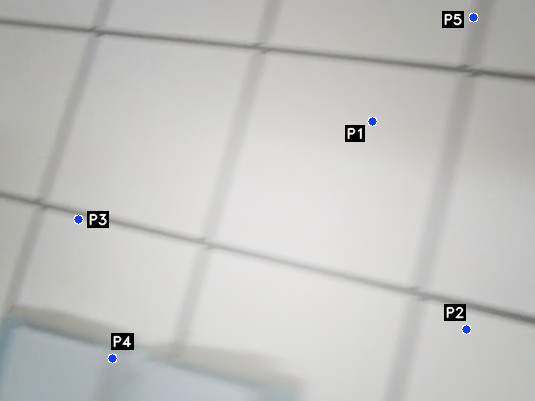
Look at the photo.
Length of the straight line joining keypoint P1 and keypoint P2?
9.9 cm
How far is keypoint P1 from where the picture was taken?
26.9 cm
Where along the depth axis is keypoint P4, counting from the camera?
27.0 cm
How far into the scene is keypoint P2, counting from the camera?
23.5 cm
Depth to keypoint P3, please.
30.5 cm
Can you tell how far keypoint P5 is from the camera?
26.6 cm
